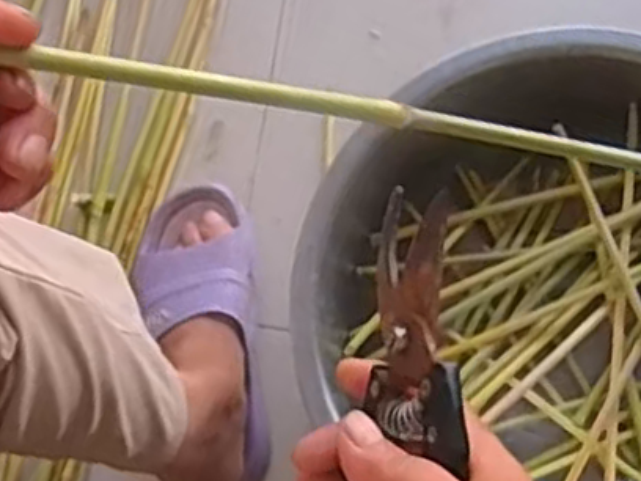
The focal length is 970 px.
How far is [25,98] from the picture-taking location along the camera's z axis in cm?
31.1

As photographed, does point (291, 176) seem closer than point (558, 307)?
No

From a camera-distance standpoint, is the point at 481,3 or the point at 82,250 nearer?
the point at 82,250

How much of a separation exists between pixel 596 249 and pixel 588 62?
14.1 centimetres

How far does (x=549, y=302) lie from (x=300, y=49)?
314 mm

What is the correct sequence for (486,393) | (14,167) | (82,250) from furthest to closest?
1. (486,393)
2. (82,250)
3. (14,167)

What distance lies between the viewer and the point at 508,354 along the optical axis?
72.6cm

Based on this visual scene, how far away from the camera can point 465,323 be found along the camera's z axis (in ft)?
2.433

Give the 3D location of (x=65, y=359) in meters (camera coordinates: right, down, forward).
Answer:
(-0.127, 0.061, 0.510)

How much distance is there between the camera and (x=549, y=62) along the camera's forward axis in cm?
68.7

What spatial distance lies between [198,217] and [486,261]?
0.776 ft

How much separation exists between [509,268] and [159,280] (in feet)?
0.907

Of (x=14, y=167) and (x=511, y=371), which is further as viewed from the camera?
(x=511, y=371)

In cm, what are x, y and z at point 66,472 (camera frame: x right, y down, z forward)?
(-19.7, 18.3, 78.8)

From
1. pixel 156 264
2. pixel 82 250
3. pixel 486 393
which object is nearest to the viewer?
pixel 82 250

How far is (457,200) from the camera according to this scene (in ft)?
2.522

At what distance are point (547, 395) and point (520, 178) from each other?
173 mm

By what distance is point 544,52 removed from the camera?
685 mm

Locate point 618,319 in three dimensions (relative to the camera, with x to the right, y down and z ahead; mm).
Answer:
(223, 59, 707)

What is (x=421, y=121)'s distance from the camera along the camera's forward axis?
36.5cm

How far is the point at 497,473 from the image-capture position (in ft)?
1.051

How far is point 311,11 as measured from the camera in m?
0.878

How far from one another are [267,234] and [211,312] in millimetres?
111
